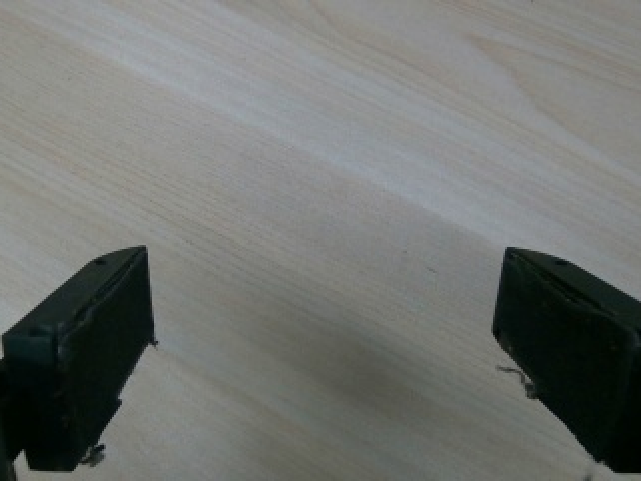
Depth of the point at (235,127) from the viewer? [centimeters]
That's 15.4 centimeters.

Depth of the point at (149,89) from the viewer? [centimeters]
That's 15.6 centimeters.

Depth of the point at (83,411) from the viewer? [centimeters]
That's 6.6 centimeters.

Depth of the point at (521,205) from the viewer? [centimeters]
That's 15.3 centimeters.

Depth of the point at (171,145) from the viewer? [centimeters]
That's 15.2 centimeters.

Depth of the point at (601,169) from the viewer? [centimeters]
That's 15.7 centimeters.

